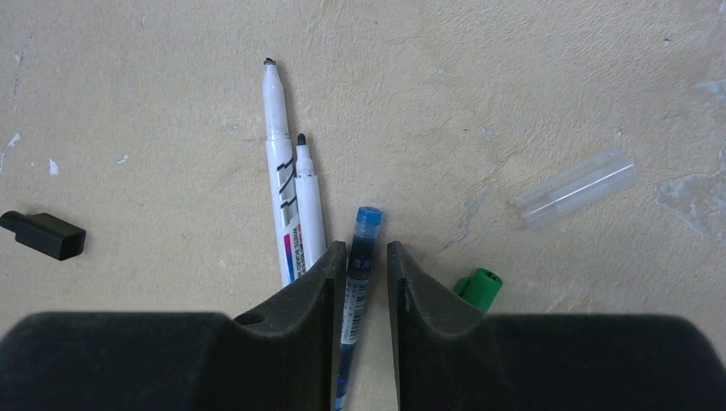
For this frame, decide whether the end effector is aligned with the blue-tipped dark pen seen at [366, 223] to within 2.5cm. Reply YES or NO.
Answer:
YES
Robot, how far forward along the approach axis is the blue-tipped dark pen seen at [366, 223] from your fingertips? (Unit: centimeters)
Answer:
approximately 0.6cm
